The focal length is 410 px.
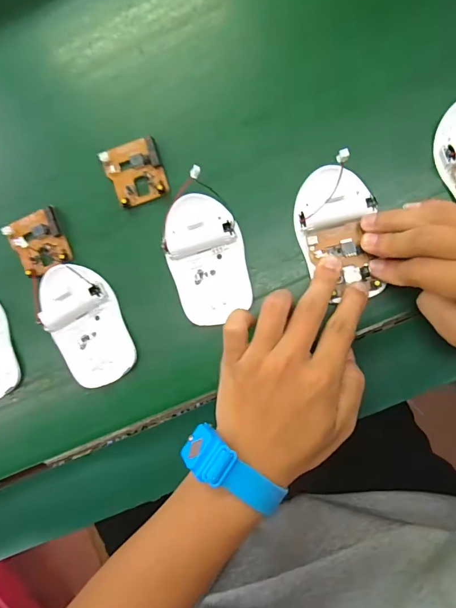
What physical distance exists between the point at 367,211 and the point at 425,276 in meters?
0.064

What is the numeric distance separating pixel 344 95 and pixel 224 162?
20.0cm

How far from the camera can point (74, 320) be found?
0.320 metres

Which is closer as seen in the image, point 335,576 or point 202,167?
point 202,167

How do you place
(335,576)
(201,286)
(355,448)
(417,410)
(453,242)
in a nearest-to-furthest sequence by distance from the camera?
(453,242), (201,286), (335,576), (355,448), (417,410)

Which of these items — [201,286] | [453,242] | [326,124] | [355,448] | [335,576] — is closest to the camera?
[453,242]

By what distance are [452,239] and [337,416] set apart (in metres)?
0.126

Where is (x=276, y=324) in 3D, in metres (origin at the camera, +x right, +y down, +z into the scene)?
(0.031, 0.013, 0.259)

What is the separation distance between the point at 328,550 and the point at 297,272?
0.293 m

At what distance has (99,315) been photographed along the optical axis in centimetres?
32.2

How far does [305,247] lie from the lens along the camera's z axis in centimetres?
30.1

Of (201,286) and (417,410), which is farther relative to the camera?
(417,410)

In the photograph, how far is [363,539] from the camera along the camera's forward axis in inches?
15.77

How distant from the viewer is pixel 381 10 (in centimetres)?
39.7

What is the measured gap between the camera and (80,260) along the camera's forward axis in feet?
1.079

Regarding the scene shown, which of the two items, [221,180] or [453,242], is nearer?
[453,242]

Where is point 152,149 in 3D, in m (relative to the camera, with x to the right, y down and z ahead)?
(-0.059, -0.120, 0.318)

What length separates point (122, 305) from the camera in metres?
0.322

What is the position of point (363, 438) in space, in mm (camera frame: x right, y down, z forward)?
(230, 229, 696)

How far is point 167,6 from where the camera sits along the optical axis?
0.323 meters

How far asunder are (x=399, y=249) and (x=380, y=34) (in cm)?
27.5

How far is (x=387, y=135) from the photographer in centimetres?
41.8

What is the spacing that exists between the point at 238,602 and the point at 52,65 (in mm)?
801
